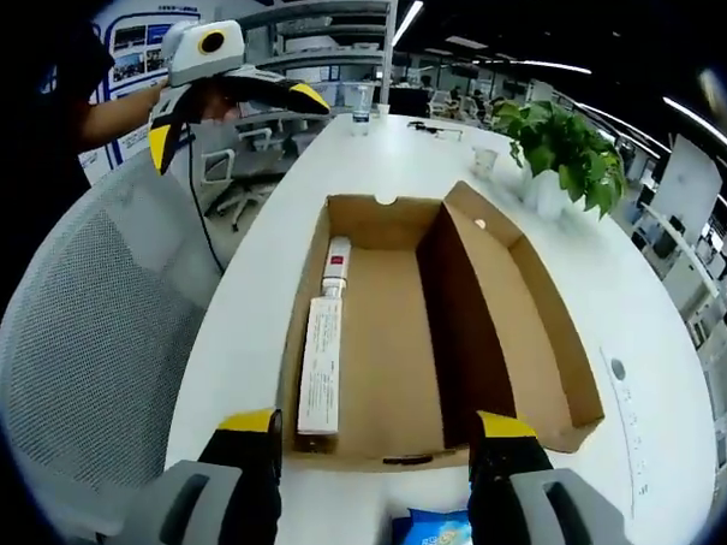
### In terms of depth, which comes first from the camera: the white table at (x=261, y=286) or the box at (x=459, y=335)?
The box, I think.

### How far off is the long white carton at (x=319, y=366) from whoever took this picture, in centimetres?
Depth: 17.6 centimetres.

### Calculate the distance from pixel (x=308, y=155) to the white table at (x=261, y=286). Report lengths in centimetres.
Best guess: 52.8 centimetres.

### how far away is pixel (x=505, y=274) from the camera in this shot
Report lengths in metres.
I'd estimate 0.279 metres.

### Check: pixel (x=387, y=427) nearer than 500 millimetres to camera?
Yep.

